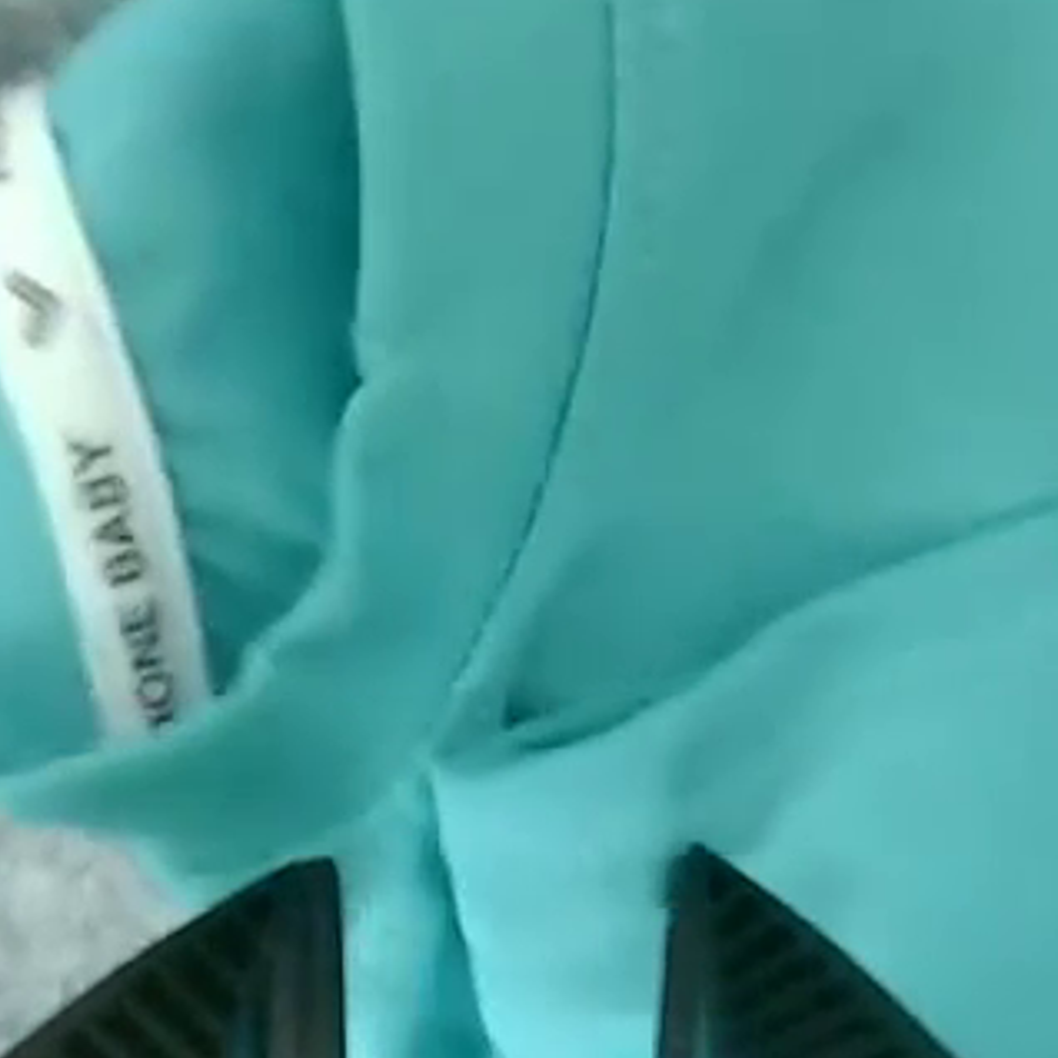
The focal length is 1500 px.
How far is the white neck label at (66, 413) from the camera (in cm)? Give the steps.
Actual size: about 1.1 cm
Edges: (18, 429), (142, 390)
Size in the image = sqrt((142 - 18)^2 + (429 - 390)^2) = 130 px
Distance from the camera = focal length * actual size / size in the image = 1500 * 1.1 / 130 = 12.7 cm
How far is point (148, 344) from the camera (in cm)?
11.8
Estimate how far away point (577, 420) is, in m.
0.121
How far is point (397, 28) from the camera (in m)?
0.109
